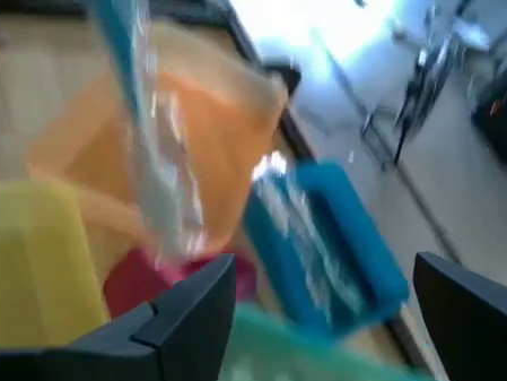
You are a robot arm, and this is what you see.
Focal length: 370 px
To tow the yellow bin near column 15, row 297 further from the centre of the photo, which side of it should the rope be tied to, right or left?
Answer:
left
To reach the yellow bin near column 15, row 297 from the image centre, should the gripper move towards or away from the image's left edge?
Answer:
towards
